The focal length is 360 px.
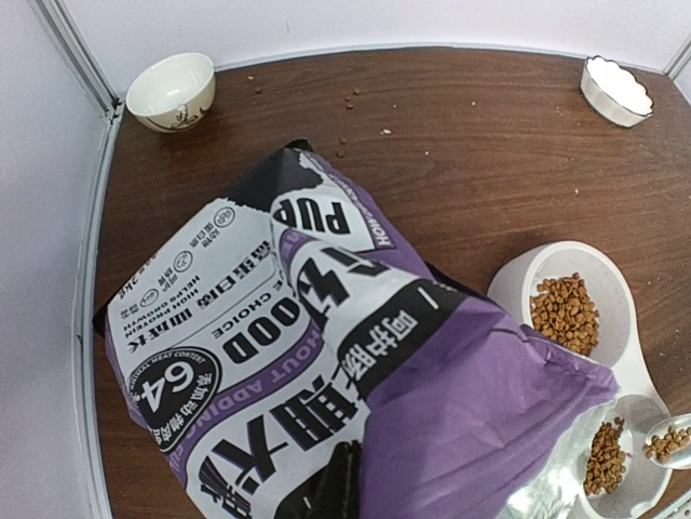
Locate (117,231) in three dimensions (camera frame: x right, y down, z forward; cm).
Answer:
(-27.5, -4.5, 35.8)

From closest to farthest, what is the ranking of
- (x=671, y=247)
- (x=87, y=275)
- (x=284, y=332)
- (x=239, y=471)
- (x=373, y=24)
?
(x=239, y=471)
(x=284, y=332)
(x=87, y=275)
(x=671, y=247)
(x=373, y=24)

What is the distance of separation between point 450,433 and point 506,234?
0.336m

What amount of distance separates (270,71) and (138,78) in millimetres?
184

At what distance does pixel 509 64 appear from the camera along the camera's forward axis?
482mm

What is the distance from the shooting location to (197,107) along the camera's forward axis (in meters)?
0.369

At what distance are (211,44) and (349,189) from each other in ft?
1.392

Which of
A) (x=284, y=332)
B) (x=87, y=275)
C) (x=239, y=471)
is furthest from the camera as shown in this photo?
(x=87, y=275)

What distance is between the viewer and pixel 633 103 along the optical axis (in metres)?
0.432

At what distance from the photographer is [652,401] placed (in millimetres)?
255

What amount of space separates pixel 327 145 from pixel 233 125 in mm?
126

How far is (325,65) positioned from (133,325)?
0.434m

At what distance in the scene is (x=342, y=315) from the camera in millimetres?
103

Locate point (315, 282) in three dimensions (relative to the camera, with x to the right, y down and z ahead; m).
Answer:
(-0.013, 0.004, 0.118)

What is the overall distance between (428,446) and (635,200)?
0.514 metres

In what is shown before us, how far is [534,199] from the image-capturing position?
38.6 cm

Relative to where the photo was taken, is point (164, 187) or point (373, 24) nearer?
point (164, 187)

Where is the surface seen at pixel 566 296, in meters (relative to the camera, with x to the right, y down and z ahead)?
(0.213, 0.026, 0.324)

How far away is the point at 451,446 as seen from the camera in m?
0.072

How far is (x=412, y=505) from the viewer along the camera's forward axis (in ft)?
0.207

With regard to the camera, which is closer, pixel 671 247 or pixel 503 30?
pixel 671 247

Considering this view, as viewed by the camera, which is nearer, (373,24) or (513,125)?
(513,125)

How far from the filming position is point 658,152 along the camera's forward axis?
0.438 meters
